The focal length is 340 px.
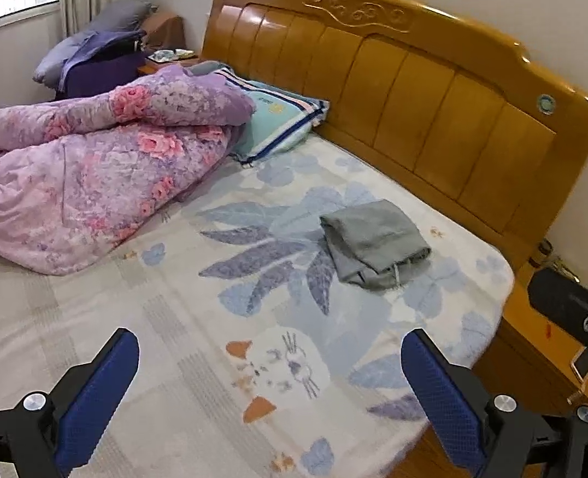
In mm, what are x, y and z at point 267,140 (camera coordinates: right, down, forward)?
(-82, -312, 1017)

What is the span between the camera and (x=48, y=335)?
48.3 cm

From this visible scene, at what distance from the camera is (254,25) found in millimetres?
1203

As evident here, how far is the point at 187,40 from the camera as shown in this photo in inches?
72.45

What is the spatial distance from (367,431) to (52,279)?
695 mm

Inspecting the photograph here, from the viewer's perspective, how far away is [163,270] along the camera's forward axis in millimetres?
655

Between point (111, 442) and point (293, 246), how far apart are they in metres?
0.557

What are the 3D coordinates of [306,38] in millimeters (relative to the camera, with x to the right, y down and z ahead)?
(56, -729, 1050)

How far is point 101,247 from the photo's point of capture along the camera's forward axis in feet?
2.138

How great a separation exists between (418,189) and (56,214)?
0.994 metres

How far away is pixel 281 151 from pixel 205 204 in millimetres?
351

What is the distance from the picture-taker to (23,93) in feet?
6.407

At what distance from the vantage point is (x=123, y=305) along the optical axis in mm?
570

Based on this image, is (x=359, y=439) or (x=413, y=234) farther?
(x=413, y=234)

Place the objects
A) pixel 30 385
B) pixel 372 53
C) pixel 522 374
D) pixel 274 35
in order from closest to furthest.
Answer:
pixel 30 385, pixel 522 374, pixel 372 53, pixel 274 35

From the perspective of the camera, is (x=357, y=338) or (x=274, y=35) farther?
(x=274, y=35)

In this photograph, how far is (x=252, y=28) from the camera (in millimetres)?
1217

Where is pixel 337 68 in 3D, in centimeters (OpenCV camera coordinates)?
(15.6, -57.1, 100.8)

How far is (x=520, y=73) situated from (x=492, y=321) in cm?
61.9

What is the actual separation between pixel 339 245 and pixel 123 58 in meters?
1.837

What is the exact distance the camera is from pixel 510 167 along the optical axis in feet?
2.368

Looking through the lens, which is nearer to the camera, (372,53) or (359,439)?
(359,439)

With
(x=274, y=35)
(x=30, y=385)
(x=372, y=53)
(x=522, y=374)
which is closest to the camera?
(x=30, y=385)
